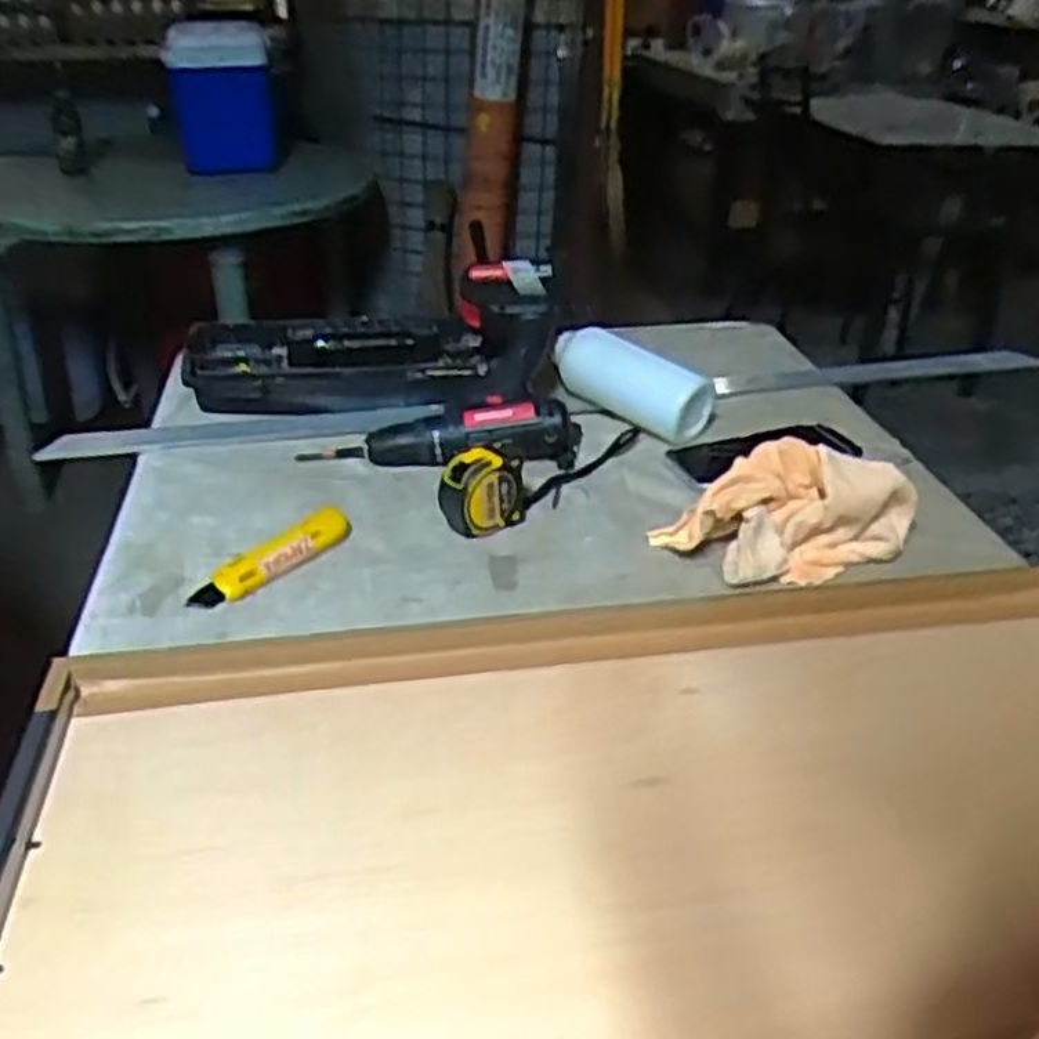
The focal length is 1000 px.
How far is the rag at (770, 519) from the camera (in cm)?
77.0
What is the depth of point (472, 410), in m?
0.879
